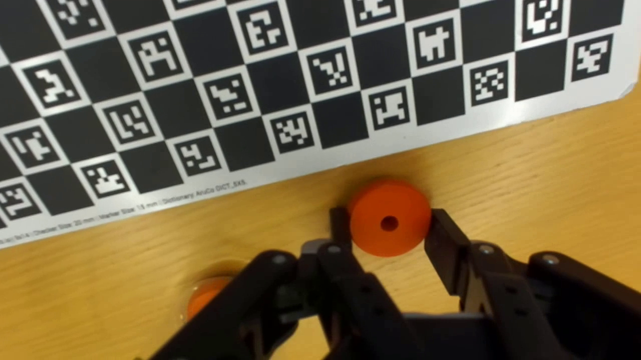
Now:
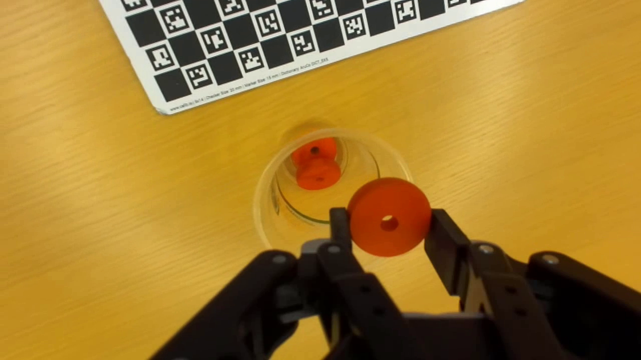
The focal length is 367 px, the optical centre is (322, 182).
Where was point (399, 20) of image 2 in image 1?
[378, 124]
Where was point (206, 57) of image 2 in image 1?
[23, 173]
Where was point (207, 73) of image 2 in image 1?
[28, 197]
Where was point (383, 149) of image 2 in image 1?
hidden
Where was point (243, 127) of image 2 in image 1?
[110, 270]
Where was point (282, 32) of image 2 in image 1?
[157, 137]
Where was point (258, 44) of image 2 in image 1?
[116, 156]
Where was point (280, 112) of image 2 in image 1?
[170, 251]
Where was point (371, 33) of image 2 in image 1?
[325, 144]
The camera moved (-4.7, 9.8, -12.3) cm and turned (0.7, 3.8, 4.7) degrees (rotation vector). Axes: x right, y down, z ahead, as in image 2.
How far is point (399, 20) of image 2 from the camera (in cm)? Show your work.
Same point in image 1: (378, 124)
Lens distortion: small
Corrected for the turn = (378, 124) rotated by (-0.7, -3.8, -4.7) degrees = (349, 126)
Shift in y = 126 - 20 = 106 px
Pixels from centre = 126 - 182 = -56 px
Depth = (focal length * move down - pixels from centre * move ahead) / shift = (367 * 9.8 - (-56) * (-12.3)) / 106 = (3596.6 - 688.8) / 106 = 2907.8 / 106 = 27.4 cm
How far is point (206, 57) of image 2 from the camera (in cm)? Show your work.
Same point in image 1: (23, 173)
Lens distortion: small
Corrected for the turn = (23, 173) rotated by (-0.7, -3.8, -4.7) degrees = (-19, 204)
Shift in x = -19 - 206 = -225 px
Pixels from centre = -19 - 322 = -341 px
Depth = (focal length * move right - pixels from centre * move ahead) / shift = (367 * (-4.7) - (-341) * (-12.3)) / (-225) = (-1724.9 - 4194.3) / (-225) = -5919.2 / (-225) = 26.3 cm
